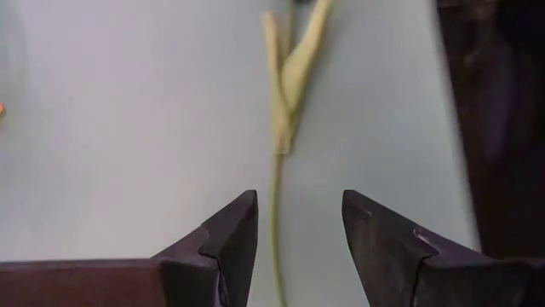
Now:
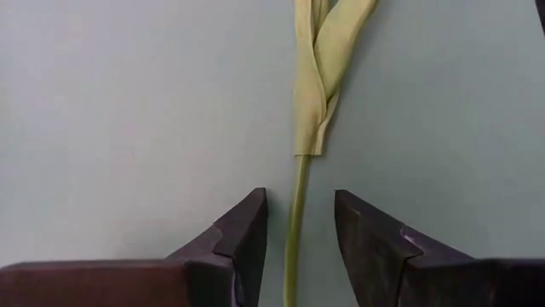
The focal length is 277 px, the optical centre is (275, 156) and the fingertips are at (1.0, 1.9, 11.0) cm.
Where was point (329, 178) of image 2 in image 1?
[298, 172]
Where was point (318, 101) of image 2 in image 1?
[284, 118]
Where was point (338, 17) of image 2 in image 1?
[293, 62]
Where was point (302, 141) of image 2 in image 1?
[276, 144]
